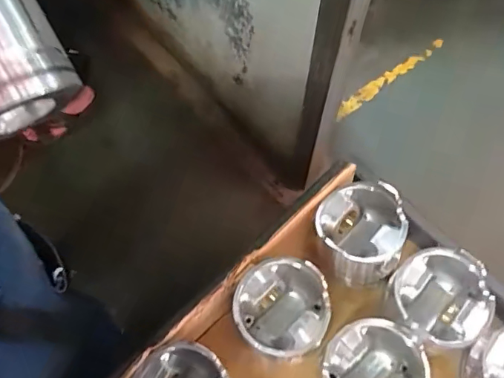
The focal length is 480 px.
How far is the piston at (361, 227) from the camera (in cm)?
62.8
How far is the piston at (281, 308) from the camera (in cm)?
58.5
